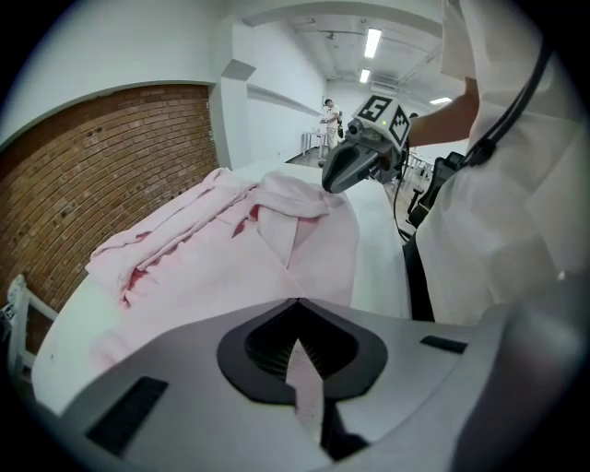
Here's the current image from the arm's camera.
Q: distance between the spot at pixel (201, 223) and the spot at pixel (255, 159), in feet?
around 7.3 feet
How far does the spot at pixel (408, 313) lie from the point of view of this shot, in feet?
around 0.5 feet
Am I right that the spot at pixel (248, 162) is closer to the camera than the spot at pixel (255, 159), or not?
yes
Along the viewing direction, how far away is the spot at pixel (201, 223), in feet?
around 0.8 feet
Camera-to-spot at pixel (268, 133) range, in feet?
around 7.1 feet
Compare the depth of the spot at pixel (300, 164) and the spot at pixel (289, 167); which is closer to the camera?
the spot at pixel (289, 167)
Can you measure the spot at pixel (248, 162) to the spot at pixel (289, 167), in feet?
around 4.4 feet
